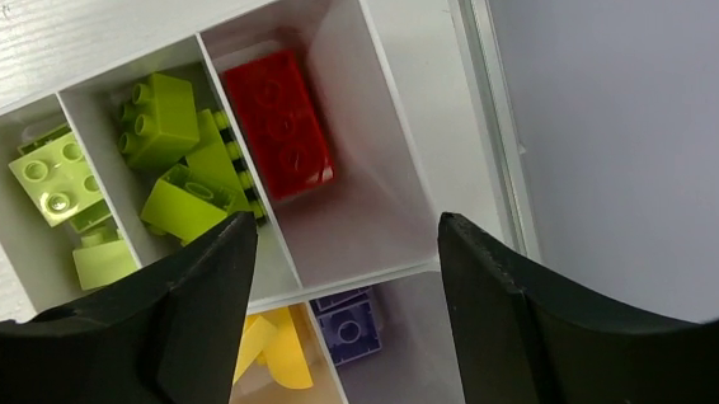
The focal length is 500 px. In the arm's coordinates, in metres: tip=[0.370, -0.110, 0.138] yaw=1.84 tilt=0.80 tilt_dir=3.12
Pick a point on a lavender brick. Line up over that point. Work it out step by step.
Lavender brick: at (349, 328)
Going straight down, the gripper lands at: (291, 177)
Offset right in the picture ≈ 0.034 m
Offset up in the picture ≈ -0.088 m
Picture right, in the arm's axes = (cos(yaw), sin(yaw)) = (cos(1.84), sin(1.84)) = (-0.266, 0.964)
Picture up, in the arm's axes = (-sin(yaw), cos(yaw)) = (-0.964, -0.266)
Move = offset right × picture right + offset up × picture up = 0.034 × (-0.266, 0.964) + (-0.088) × (-0.964, -0.266) = (0.076, 0.056) m
Goal = tip + move = (0.370, -0.110) + (0.076, 0.056) = (0.446, -0.054) m
Length of the move = √(0.076² + 0.056²) = 0.094 m
Lined up before the move (within 0.02 m)? 0.094 ≥ 0.02, so no
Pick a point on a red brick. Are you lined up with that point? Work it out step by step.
Red brick: at (276, 123)
Going straight down, the gripper lands at: (291, 177)
Offset right in the picture ≈ -0.006 m
Offset up in the picture ≈ 0.026 m
Picture right, in the arm's axes = (cos(yaw), sin(yaw)) = (cos(1.84), sin(1.84)) = (-0.266, 0.964)
Picture up, in the arm's axes = (-sin(yaw), cos(yaw)) = (-0.964, -0.266)
Move = offset right × picture right + offset up × picture up = -0.006 × (-0.266, 0.964) + 0.026 × (-0.964, -0.266) = (-0.023, -0.013) m
Goal = tip + move = (0.370, -0.110) + (-0.023, -0.013) = (0.347, -0.123) m
Length of the move = √((-0.023)² + (-0.013)²) = 0.026 m
Lined up (within 0.02 m)? 0.026 ≥ 0.02, so no
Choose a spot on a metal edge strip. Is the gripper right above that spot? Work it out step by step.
Metal edge strip: at (477, 41)
Going straight down, the gripper lands at: (291, 177)
Offset right in the picture ≈ 0.132 m
Offset up in the picture ≈ 0.075 m
Picture right, in the arm's axes = (cos(yaw), sin(yaw)) = (cos(1.84), sin(1.84)) = (-0.266, 0.964)
Picture up, in the arm's axes = (-sin(yaw), cos(yaw)) = (-0.964, -0.266)
Move = offset right × picture right + offset up × picture up = 0.132 × (-0.266, 0.964) + 0.075 × (-0.964, -0.266) = (-0.107, 0.107) m
Goal = tip + move = (0.370, -0.110) + (-0.107, 0.107) = (0.263, -0.003) m
Length of the move = √((-0.107)² + 0.107²) = 0.151 m
Lined up (within 0.02 m)? 0.151 ≥ 0.02, so no
